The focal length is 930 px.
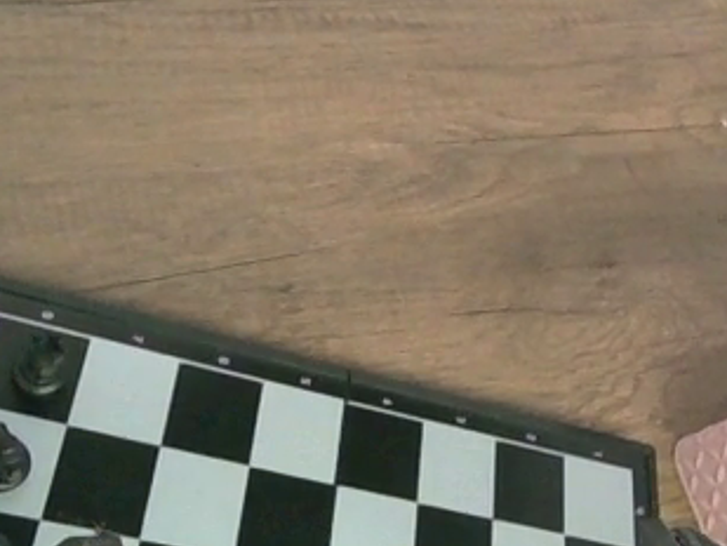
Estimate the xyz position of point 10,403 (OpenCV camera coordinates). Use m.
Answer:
(-0.115, 0.043, 0.304)

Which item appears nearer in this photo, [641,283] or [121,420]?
[121,420]

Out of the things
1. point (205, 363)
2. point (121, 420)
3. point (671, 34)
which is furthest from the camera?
point (671, 34)

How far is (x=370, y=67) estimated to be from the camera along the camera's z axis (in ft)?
1.48

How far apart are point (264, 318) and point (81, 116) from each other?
0.370 ft

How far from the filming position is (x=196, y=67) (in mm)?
411

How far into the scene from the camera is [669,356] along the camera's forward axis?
0.44 meters

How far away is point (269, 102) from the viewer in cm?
41.8

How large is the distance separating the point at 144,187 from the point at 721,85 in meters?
0.36

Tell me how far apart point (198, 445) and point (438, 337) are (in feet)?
0.40

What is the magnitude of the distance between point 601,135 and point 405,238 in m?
0.15

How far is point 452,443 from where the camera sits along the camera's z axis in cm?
35.9

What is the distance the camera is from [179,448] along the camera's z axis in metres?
0.32

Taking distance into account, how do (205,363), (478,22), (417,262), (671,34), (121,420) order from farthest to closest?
(671,34) > (478,22) > (417,262) > (205,363) > (121,420)

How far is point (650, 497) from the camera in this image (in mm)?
383

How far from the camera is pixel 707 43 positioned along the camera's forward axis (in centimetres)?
56.4

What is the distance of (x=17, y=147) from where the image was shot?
36.2cm

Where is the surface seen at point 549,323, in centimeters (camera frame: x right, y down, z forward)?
(8.5, 2.3, 42.3)

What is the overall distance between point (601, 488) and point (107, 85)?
26.5 cm

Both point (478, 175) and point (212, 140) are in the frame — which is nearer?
point (212, 140)

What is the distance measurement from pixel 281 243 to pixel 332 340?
4.7cm

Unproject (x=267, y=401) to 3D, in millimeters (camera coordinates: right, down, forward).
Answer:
(-35, 47, 338)

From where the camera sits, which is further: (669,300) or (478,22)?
(478,22)
